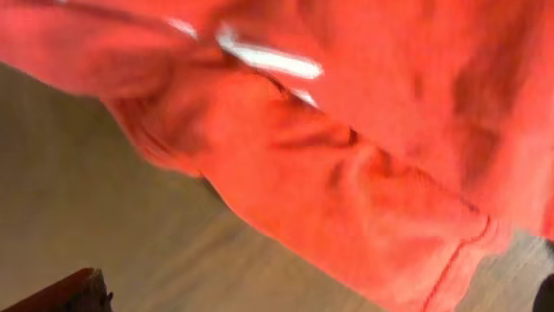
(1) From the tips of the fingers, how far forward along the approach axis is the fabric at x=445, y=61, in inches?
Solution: 5.5 inches
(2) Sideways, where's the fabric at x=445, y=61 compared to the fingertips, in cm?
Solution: right by 5.8 centimetres
